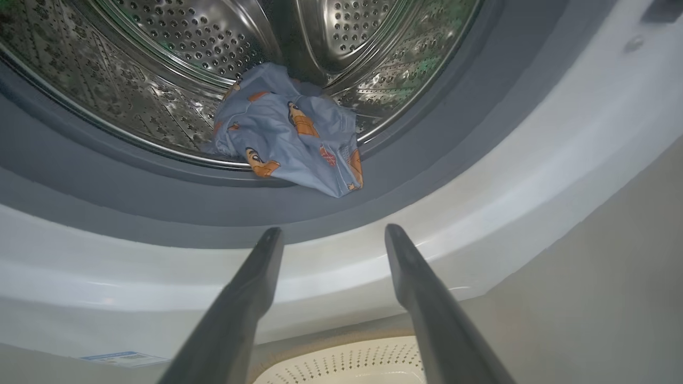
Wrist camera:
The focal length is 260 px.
(1) So how far away from us is the spot at pixel (298, 39) in this picture?
Solution: Around 409 millimetres.
(2) The clothes at (287, 134) are how far from the camera?
Solution: Around 240 millimetres.
(3) What's the distance from my viewpoint to the spot at pixel (576, 53)?
Solution: Around 128 millimetres.
(4) How far away from the viewer does the spot at pixel (312, 345) sit?
Solution: Around 321 millimetres.
(5) Work out how far the clothes at (287, 134) is from the spot at pixel (317, 26).
Solution: Around 273 millimetres.
(6) Tell me the distance between the camera and the spot at pixel (317, 26).
Solution: Around 403 millimetres.
(7) Quick one: depth of the spot at pixel (408, 349)?
Solution: Around 376 millimetres.
(8) Please tell me the depth of the spot at pixel (592, 104) as seen from the camera.
Solution: Around 158 millimetres.
